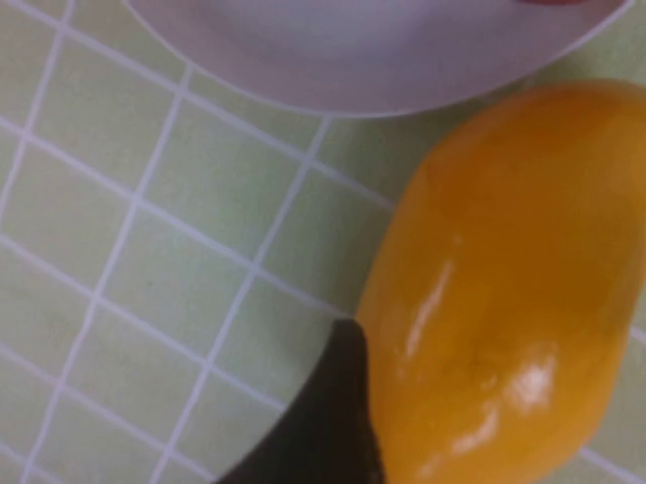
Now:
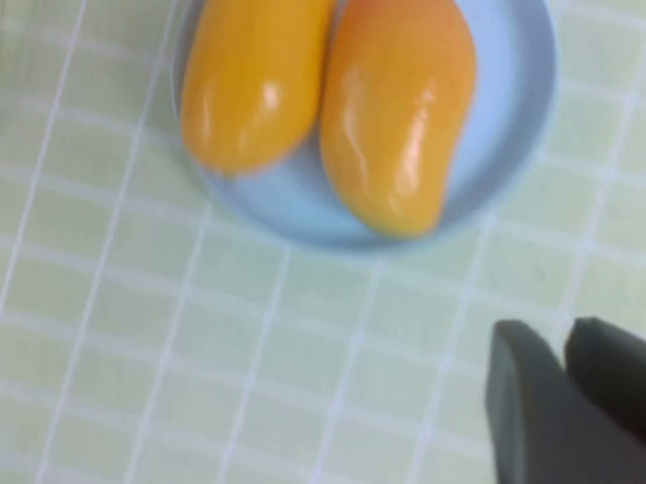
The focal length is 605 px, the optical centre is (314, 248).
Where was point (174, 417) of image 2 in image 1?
out of view
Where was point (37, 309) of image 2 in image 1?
[624, 445]
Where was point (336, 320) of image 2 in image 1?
out of view
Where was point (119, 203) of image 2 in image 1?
out of view
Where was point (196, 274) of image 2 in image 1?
out of view
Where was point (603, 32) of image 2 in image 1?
out of view
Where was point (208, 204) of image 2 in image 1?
out of view
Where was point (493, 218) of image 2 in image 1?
out of view
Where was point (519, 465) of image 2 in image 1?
on the gripper
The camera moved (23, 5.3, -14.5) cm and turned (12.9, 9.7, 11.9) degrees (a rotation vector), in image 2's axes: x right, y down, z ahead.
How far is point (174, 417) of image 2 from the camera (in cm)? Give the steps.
Same point in image 1: out of view, so can't triangulate
Depth ~ 32.8 cm
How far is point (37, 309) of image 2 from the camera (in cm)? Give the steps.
Same point in image 1: (624, 445)
Lens distortion: small
Without the rotation = (624, 445) rotated by (-12.9, -9.7, -11.9) degrees = (573, 525)
Shift in x = 573 - 37 = 536 px
Pixels from centre = 573 - 314 = 259 px
Depth = (focal length * move right - pixels from centre * move ahead) / shift = (605 * 23 - 259 * (-14.5)) / 536 = (13915 - (-3755.5)) / 536 = 17670.5 / 536 = 33.0 cm
